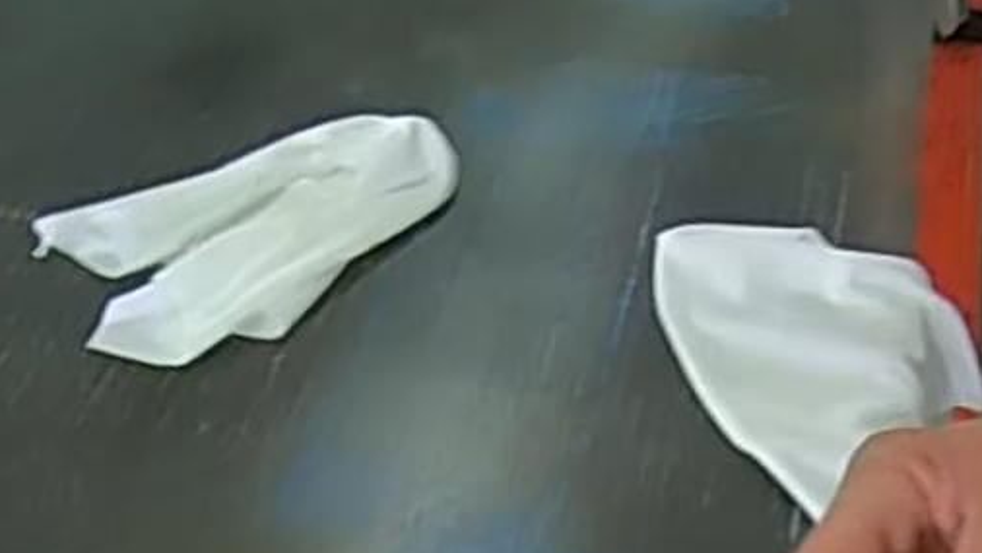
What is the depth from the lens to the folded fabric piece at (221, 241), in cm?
75.3
